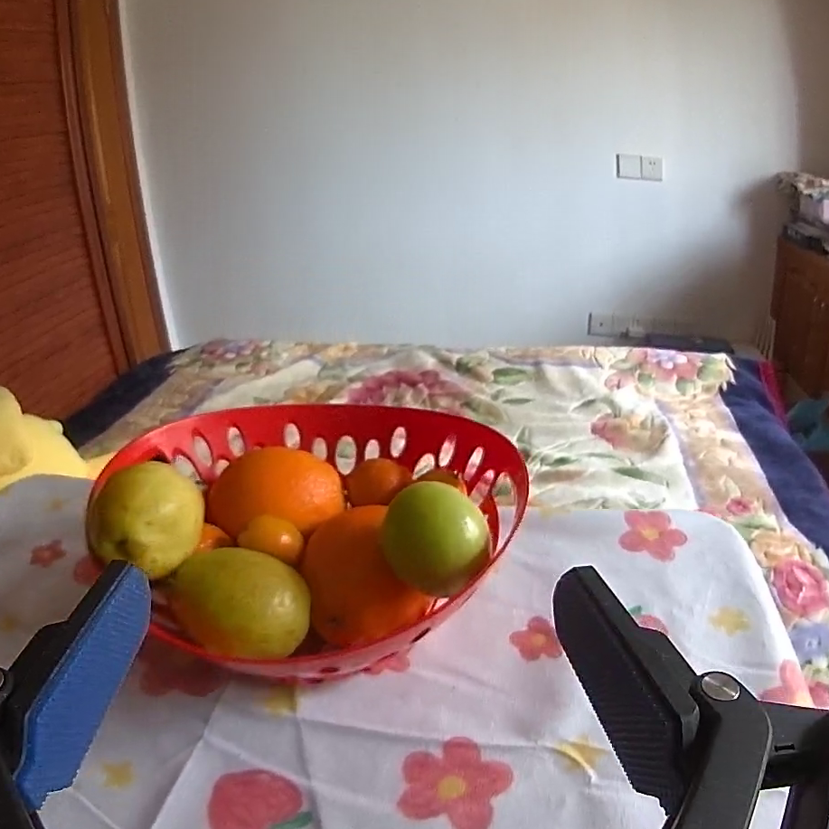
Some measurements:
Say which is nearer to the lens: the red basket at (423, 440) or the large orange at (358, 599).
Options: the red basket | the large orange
the large orange

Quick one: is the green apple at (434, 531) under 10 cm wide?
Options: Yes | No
Yes

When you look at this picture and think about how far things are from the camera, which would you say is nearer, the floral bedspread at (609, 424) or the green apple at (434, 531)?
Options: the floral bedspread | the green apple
the green apple

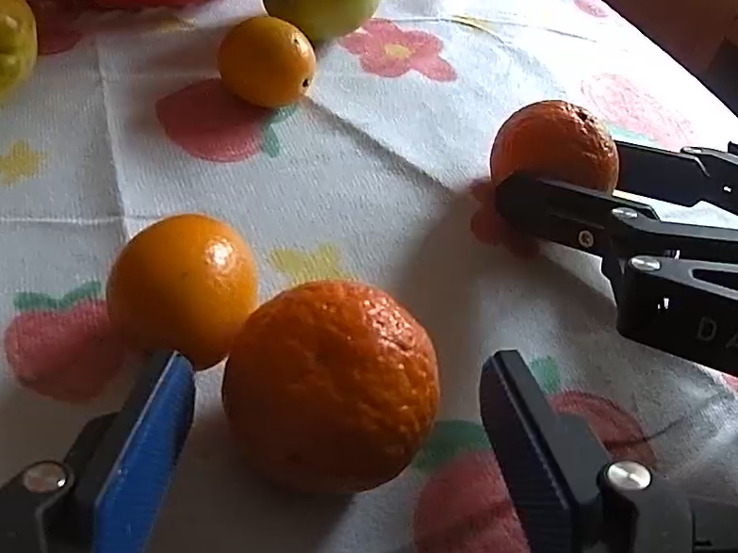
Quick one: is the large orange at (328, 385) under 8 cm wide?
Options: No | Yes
Yes

